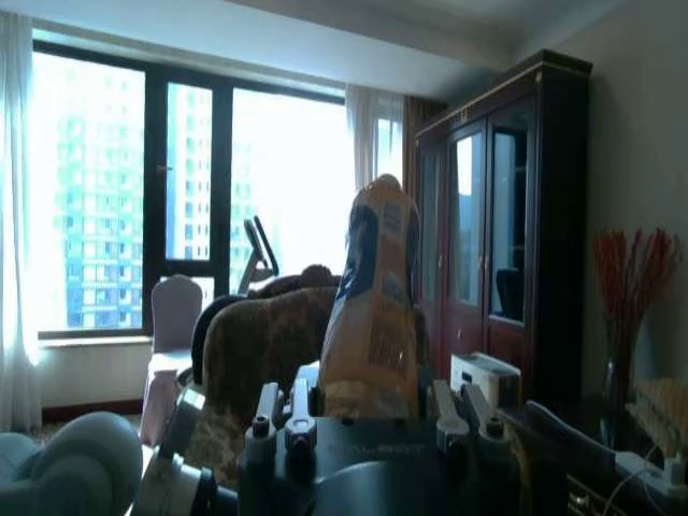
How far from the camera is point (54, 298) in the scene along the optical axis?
293.1 centimetres

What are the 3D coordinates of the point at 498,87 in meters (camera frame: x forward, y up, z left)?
(2.505, 0.938, -1.075)

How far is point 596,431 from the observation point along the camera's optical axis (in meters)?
1.668

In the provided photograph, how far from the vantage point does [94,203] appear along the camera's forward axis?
3.014 meters

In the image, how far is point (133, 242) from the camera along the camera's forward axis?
10.271 feet

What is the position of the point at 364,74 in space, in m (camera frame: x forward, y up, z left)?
(3.266, 1.312, -0.150)

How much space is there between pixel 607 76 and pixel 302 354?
229.4cm

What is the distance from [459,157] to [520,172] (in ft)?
2.257

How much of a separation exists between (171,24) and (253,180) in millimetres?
1204

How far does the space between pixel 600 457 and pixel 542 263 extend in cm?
96.4

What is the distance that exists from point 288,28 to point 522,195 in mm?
1886

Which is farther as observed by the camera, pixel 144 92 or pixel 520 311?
pixel 144 92

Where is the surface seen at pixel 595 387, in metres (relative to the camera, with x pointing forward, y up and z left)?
(2.241, -0.614, -1.593)

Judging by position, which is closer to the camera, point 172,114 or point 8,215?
point 8,215

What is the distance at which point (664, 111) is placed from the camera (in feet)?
6.287

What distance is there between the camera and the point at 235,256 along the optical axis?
11.259 ft

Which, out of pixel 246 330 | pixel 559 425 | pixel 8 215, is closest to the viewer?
pixel 246 330

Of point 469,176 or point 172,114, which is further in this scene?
point 172,114

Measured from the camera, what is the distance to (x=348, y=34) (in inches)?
102.44

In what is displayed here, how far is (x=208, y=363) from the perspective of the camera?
1.320m

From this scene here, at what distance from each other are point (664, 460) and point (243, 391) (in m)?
1.650

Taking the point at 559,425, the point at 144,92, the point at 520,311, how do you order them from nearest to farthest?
the point at 559,425 < the point at 520,311 < the point at 144,92

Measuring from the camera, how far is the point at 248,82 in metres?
3.465
